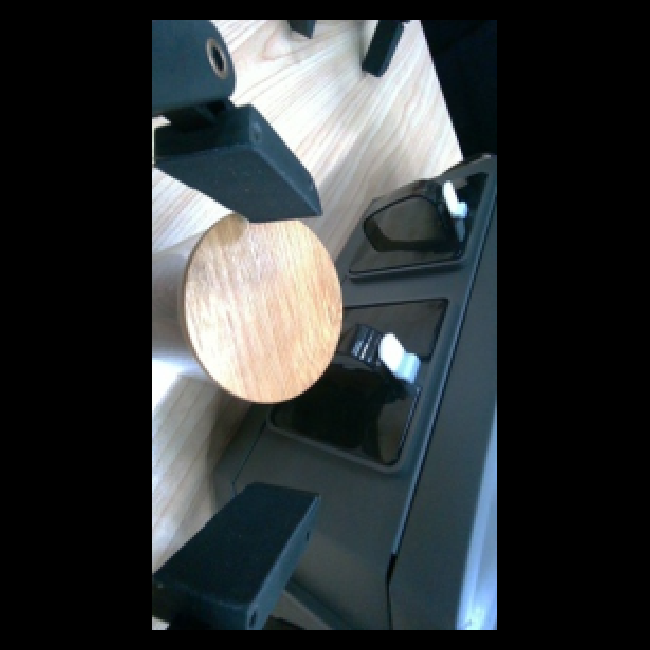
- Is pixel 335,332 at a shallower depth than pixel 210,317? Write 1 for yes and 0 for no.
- 0
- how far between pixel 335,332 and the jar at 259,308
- 0.034 meters
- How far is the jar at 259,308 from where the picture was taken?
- 0.090 meters
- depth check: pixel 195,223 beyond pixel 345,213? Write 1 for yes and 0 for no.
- 0
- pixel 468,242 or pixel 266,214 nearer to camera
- pixel 266,214
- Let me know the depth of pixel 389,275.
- 0.168 meters
